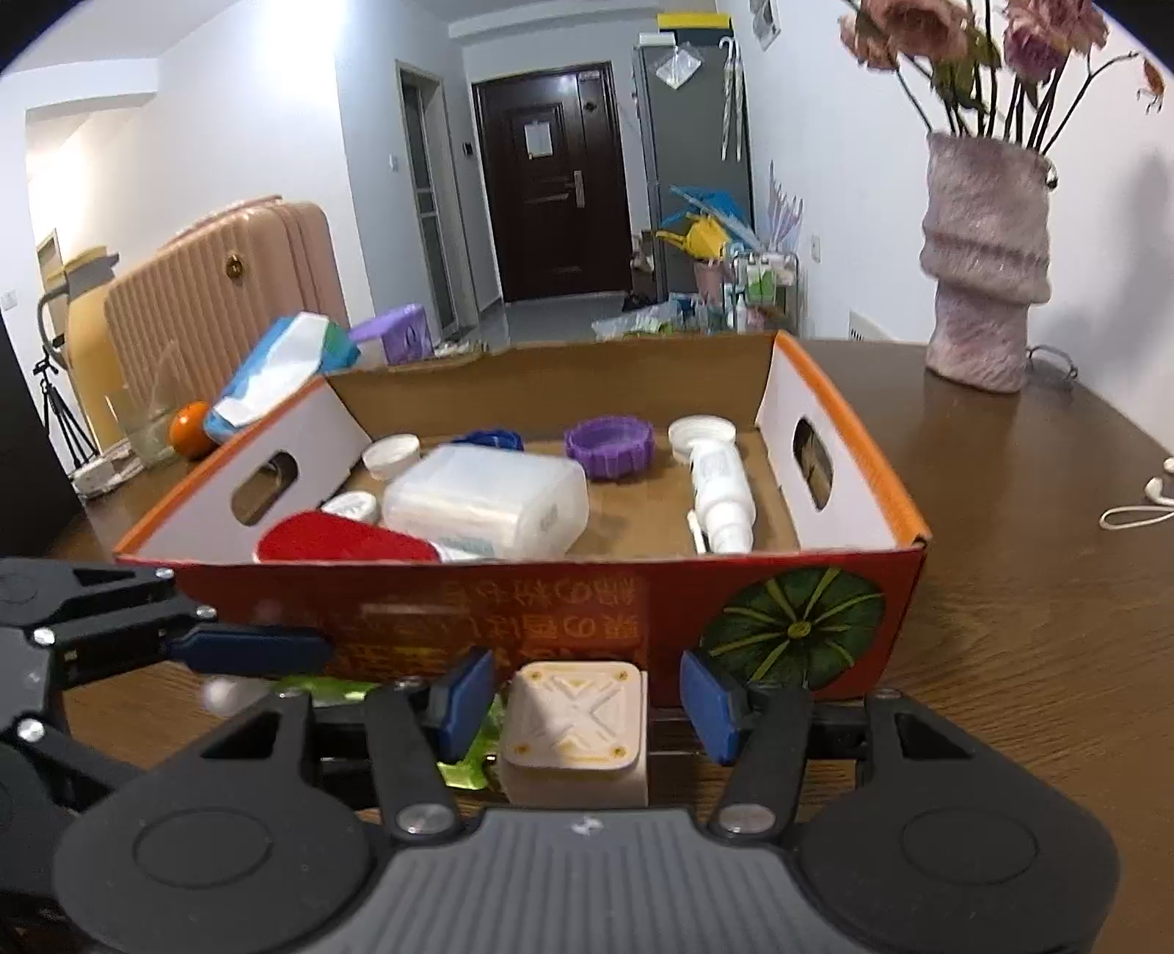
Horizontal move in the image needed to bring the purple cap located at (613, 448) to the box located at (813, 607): right.
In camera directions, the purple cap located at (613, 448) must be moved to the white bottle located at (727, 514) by 4.8 centimetres right, 4.0 centimetres down and 7.1 centimetres back.
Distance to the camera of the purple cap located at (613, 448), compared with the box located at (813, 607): farther.
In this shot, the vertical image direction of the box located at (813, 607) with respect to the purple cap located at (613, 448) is down.
